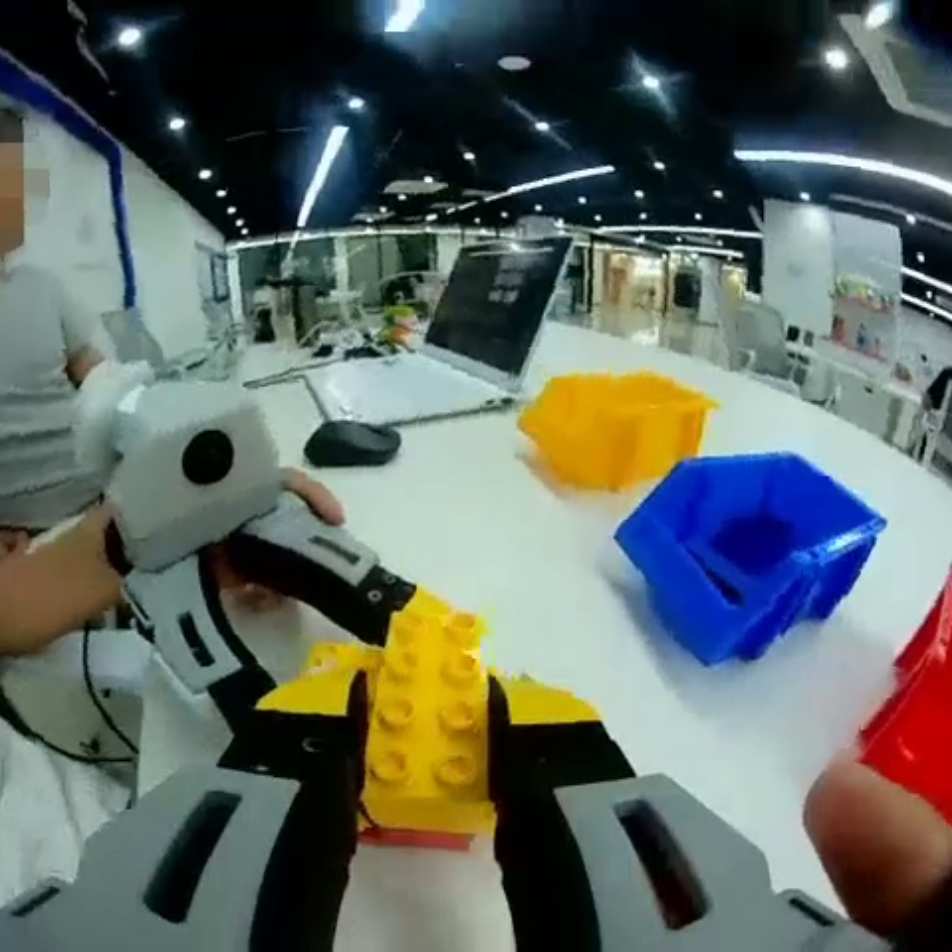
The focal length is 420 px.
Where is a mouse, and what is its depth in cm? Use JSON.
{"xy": [344, 441], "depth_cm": 40.0}
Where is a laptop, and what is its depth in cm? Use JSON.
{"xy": [467, 367], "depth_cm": 64.5}
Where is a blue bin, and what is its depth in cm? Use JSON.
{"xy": [748, 546], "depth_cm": 24.4}
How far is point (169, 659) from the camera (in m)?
0.118
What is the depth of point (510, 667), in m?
0.197
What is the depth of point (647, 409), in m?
0.317
